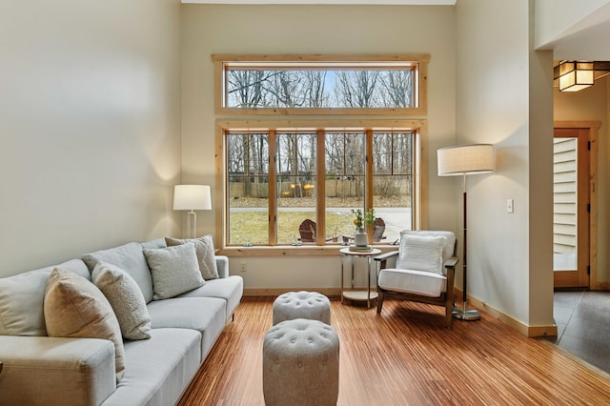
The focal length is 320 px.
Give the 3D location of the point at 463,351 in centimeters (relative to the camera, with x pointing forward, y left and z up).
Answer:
(259, -130, -121)

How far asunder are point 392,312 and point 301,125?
2.53m

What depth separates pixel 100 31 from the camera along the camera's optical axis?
2.50m

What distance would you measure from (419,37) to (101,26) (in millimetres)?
3626

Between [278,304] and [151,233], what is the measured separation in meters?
1.70

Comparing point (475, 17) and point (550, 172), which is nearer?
point (550, 172)

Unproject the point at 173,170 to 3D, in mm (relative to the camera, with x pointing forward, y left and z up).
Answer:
(3926, 1626, 408)

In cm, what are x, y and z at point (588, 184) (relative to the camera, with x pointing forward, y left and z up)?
(428, -384, 25)

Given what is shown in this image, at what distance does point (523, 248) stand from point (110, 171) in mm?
3698

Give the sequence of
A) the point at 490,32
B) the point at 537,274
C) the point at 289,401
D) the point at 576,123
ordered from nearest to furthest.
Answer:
1. the point at 289,401
2. the point at 537,274
3. the point at 490,32
4. the point at 576,123

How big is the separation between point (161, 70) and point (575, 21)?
387cm

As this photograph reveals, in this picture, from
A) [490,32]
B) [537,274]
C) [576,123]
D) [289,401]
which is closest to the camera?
[289,401]

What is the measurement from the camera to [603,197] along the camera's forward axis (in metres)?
4.28

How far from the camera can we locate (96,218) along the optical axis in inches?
95.8

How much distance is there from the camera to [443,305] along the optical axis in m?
3.14

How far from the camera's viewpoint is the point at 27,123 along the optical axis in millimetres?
1824

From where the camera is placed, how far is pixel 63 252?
210 cm

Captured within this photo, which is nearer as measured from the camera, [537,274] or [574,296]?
[537,274]

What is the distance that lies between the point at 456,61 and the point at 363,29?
130 centimetres

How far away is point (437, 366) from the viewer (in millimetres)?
2346

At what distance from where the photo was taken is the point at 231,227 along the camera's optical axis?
170 inches

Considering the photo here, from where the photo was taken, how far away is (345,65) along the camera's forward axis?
4238mm
